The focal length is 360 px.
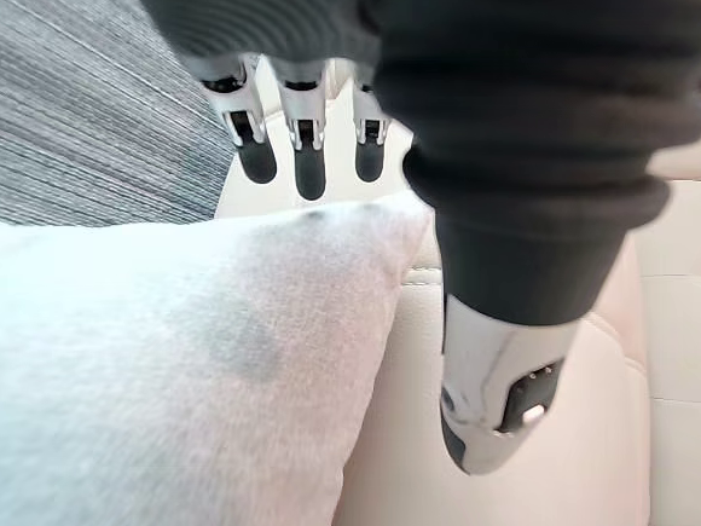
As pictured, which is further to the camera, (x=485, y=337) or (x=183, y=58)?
(x=183, y=58)

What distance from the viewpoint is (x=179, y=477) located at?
0.234ft

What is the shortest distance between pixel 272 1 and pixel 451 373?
0.259 ft

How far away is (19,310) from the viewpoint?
0.076 meters

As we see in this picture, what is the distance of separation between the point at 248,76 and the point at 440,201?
0.094 metres

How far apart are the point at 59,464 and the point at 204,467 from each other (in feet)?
0.076

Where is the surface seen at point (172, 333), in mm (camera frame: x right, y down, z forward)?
(-38, 15, 81)

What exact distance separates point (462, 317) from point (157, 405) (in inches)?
2.42

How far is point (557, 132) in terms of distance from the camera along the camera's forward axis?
49 mm

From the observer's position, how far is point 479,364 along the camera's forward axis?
0.073 metres

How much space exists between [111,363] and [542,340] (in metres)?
0.082

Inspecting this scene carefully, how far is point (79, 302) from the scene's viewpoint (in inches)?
3.15

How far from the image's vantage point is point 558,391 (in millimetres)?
141

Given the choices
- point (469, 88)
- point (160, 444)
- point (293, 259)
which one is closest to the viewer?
point (469, 88)

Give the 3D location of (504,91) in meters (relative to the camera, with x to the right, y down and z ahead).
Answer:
(0.021, -0.023, 0.048)

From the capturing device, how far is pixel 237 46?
0.245 feet

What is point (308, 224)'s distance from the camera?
0.114 meters

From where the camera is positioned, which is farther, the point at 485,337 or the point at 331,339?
the point at 331,339

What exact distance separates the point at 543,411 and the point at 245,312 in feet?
0.242

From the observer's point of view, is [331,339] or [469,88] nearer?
[469,88]

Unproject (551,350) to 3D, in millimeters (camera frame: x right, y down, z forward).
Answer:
(39, 17, 68)

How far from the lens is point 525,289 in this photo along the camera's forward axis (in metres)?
0.061

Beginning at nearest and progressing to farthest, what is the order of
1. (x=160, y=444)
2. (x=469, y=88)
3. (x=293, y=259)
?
1. (x=469, y=88)
2. (x=160, y=444)
3. (x=293, y=259)
